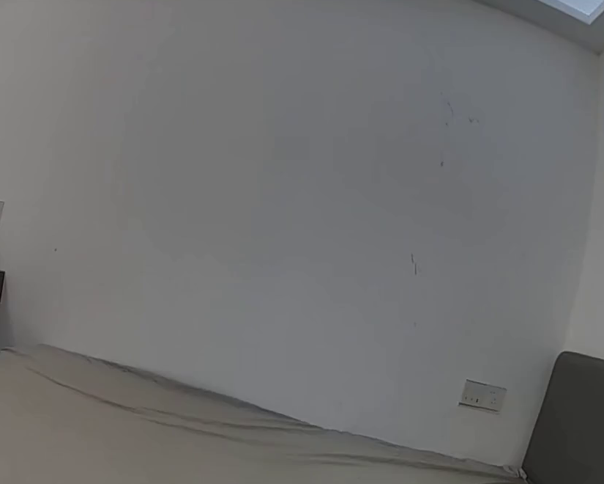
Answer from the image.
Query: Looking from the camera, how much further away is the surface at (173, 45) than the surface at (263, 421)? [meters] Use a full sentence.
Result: The depth of the surface at (173, 45) minus the depth of the surface at (263, 421) comes out to 0.3 m.
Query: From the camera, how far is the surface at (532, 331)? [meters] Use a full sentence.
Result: The surface at (532, 331) is at a depth of 1.4 m.
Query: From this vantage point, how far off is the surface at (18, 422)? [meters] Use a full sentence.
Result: The distance between the lens and the surface at (18, 422) is 0.8 m.
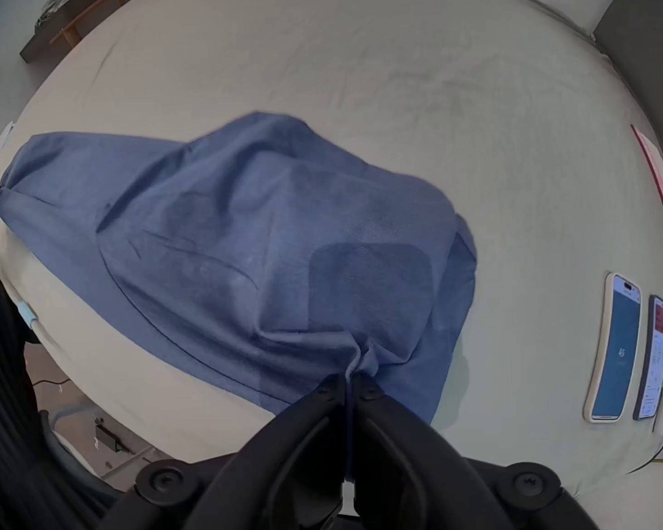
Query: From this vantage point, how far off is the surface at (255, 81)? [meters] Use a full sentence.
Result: The distance between the lens and the surface at (255, 81) is 0.2 m.
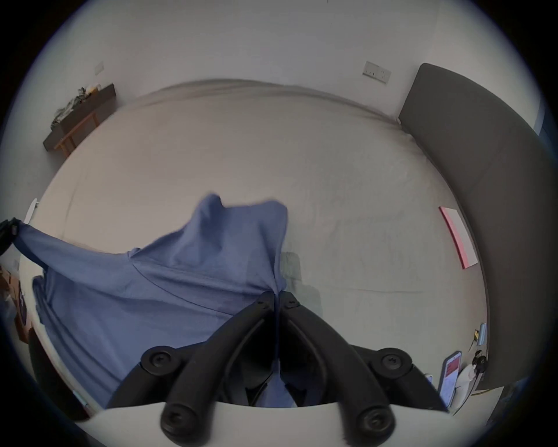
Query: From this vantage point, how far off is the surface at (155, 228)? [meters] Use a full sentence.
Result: The distance between the lens and the surface at (155, 228) is 0.2 m.
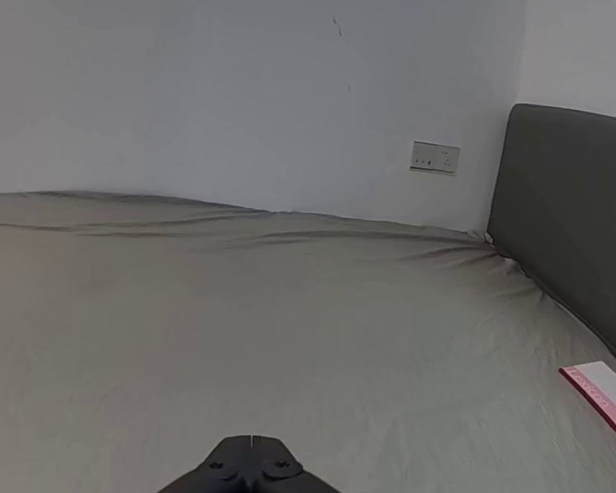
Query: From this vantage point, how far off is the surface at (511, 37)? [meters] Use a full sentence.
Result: The distance between the lens and the surface at (511, 37) is 1.3 m.
